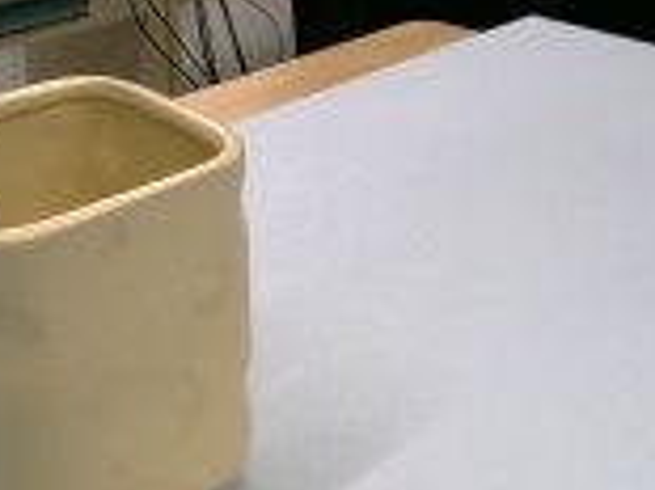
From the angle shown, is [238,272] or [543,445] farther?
[543,445]

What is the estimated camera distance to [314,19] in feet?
5.336

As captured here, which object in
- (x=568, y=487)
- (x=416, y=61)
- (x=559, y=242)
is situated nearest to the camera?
(x=568, y=487)

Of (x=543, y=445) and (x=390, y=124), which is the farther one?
(x=390, y=124)

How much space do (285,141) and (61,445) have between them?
296 millimetres

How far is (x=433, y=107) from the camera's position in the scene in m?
0.538

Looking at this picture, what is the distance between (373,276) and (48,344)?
194mm

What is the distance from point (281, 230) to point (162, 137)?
0.534 feet

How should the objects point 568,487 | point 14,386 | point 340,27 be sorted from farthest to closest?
point 340,27 > point 568,487 > point 14,386

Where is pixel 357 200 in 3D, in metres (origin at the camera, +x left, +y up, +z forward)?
(-0.013, 0.022, 0.439)

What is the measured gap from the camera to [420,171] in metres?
0.466

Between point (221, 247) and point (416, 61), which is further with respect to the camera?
point (416, 61)

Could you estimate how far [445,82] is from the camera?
1.883 ft

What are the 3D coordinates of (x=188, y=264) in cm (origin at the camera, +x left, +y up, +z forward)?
(3.5, -0.5, 22.5)

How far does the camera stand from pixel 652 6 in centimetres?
132.1

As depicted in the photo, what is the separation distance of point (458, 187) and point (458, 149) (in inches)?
1.74

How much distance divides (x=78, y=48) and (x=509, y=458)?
5.990 ft

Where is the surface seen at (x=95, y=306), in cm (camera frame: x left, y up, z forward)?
(5.4, -1.4, 21.0)

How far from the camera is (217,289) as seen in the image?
23.6 centimetres

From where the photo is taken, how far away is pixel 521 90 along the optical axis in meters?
0.560

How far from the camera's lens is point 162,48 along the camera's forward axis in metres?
1.749

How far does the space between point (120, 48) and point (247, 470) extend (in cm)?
166.6

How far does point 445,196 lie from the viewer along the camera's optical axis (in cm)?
44.3
